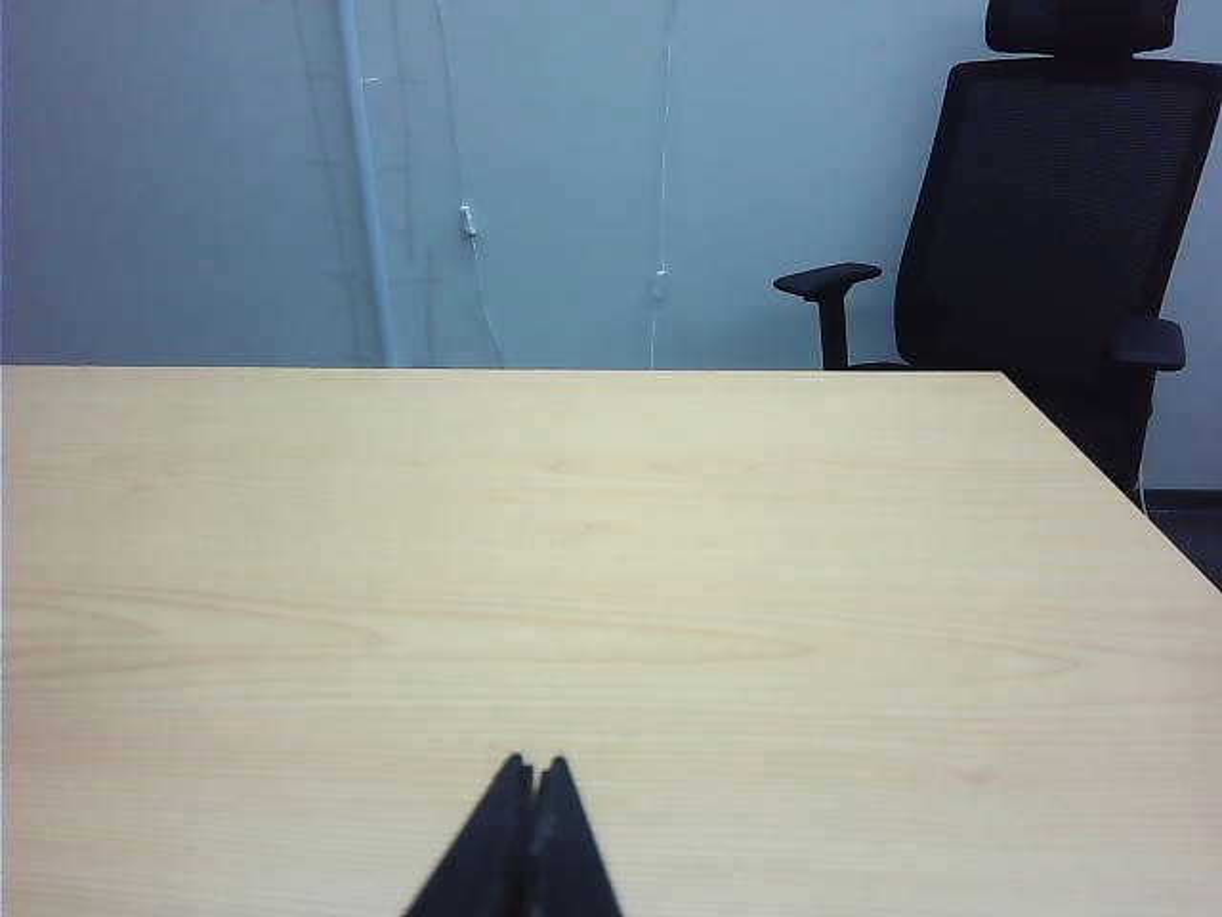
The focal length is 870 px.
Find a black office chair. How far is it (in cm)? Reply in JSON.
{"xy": [1060, 213], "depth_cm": 153.2}
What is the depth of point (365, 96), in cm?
184.4
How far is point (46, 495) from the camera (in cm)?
54.5
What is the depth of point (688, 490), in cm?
54.7
